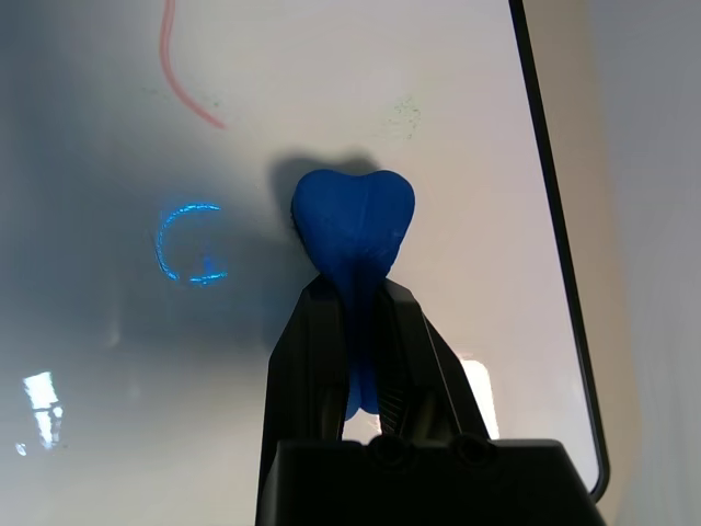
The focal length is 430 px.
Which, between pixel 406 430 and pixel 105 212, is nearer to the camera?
pixel 406 430

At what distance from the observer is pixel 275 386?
8.8 centimetres

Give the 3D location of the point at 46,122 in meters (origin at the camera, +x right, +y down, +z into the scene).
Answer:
(-0.086, -0.040, 0.123)

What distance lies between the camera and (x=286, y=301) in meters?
0.15

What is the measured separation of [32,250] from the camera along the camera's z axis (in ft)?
0.41

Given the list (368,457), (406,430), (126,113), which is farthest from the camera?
(126,113)

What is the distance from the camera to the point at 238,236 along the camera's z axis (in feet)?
0.47

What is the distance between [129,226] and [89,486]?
0.09 metres

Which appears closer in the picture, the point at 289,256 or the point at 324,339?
the point at 324,339

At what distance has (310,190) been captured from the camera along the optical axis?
132mm

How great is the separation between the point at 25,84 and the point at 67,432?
0.343ft

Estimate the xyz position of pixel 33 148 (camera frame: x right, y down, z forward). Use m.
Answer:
(-0.090, -0.033, 0.123)

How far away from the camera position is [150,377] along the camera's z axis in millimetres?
140

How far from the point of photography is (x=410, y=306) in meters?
0.12

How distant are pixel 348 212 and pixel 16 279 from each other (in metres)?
0.10

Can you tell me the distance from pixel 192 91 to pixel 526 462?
0.433ft

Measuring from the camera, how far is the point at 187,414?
0.15 meters

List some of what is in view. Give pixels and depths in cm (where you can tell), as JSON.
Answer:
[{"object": "eraser", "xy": [353, 219], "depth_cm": 13.1}, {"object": "whiteboard", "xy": [438, 66]}]
